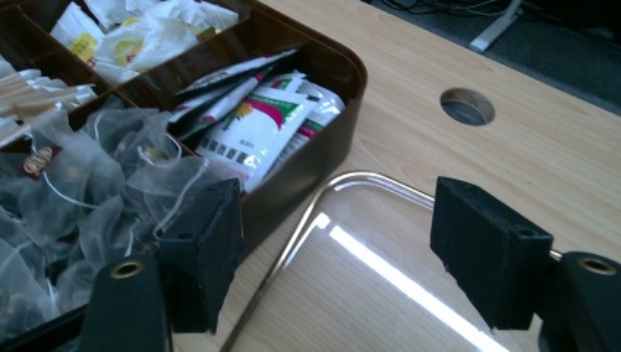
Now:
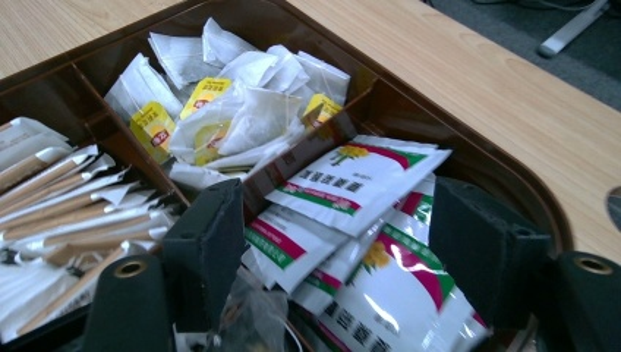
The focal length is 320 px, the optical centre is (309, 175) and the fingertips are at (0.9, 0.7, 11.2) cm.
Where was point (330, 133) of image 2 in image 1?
[222, 49]
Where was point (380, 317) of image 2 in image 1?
[242, 141]
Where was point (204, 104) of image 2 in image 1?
[121, 27]
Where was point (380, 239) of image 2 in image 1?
[247, 101]
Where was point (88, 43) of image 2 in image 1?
out of view
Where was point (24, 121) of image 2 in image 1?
out of view
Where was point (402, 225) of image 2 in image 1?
[265, 93]
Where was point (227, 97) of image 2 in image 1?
[140, 23]
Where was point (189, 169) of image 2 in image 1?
[110, 65]
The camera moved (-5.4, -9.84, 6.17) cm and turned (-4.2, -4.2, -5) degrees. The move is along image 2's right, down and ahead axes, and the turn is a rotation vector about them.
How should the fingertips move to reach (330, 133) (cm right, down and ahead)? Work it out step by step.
In image 1: (222, 49)
Lens distortion: small
Without the rotation = (222, 49) rotated by (4.2, 4.2, 5) degrees = (257, 17)
Disparity in y = 17 - 133 = -116 px
Pixels from centre = 17 - 175 = -158 px
Depth = (focal length * move down - pixels from centre * move ahead) / disparity = (320 * (-9.84) - (-158) * 6.17) / (-116) = (-3148.8 - (-974.86)) / (-116) = -2173.94 / (-116) = 18.7 cm
Right of the camera = (x - centre x) * depth / focal length = (330 - 309) * 18.7 / 320 = 1.2 cm
Down from the camera = (y - centre y) * depth / focal length = (133 - 175) * 18.7 / 320 = -2.5 cm
Offset = (right, down, depth) - fingertips = (1.2, -2.5, 18.7) - (0.9, 0.7, 11.2) = (0.3, -3.2, 7.5) cm
If I closed now, would that point be between the fingertips? no
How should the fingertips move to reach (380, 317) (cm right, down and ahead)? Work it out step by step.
In image 1: (242, 141)
Lens distortion: small
Without the rotation = (242, 141) rotated by (4.2, 4.2, 5) degrees = (270, 113)
Disparity in y = 113 - 317 = -204 px
Pixels from centre = 113 - 175 = -62 px
Depth = (focal length * move down - pixels from centre * move ahead) / disparity = (320 * (-9.84) - (-62) * 6.17) / (-204) = (-3148.8 - (-382.54)) / (-204) = -2766.26 / (-204) = 13.6 cm
Right of the camera = (x - centre x) * depth / focal length = (380 - 309) * 13.6 / 320 = 3.0 cm
Down from the camera = (y - centre y) * depth / focal length = (317 - 175) * 13.6 / 320 = 6.0 cm
Offset = (right, down, depth) - fingertips = (3.0, 6.0, 13.6) - (0.9, 0.7, 11.2) = (2.1, 5.3, 2.4) cm
If I closed now, would that point be between the fingertips? no
